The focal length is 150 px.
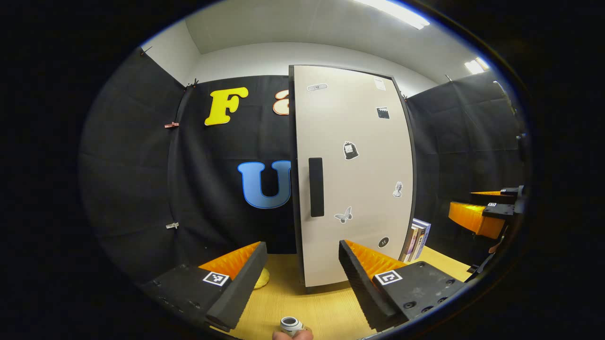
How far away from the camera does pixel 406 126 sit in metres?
0.398

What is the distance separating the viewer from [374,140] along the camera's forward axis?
385 millimetres

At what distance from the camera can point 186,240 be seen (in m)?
0.699

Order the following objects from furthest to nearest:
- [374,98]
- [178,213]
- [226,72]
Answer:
[226,72]
[178,213]
[374,98]

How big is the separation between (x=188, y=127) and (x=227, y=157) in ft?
1.348

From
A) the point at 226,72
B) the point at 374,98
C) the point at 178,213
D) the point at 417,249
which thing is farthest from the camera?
the point at 226,72

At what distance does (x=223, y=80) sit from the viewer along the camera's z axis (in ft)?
2.783

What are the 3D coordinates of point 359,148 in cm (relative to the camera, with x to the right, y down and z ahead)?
(15.7, -7.1, 38.0)

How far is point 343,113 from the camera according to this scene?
377 millimetres

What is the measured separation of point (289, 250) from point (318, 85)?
0.997 m

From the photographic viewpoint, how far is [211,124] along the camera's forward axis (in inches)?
32.79

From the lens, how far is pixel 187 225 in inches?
28.83

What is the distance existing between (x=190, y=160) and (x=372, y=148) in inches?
39.15

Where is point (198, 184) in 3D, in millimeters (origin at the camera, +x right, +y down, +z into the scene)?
(-644, 87, 788)

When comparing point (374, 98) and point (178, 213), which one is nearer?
point (374, 98)

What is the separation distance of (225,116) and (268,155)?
433mm

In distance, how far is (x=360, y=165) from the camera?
0.380 m

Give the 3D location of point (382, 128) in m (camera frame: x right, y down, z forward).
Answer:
(0.242, -0.147, 0.388)

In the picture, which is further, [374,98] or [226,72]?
[226,72]

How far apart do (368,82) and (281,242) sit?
1.026 m

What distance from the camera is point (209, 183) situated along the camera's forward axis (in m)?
0.803

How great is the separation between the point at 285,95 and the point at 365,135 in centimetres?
78.0
